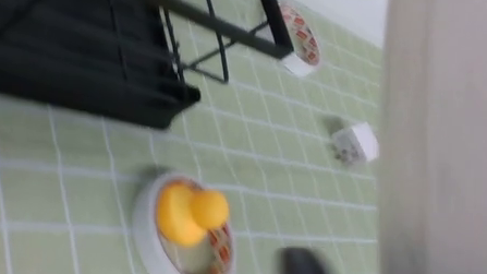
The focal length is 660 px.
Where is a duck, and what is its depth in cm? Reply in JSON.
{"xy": [190, 212], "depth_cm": 46.7}
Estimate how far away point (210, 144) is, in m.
0.595
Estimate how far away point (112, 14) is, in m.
0.539
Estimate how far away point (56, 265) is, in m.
0.408
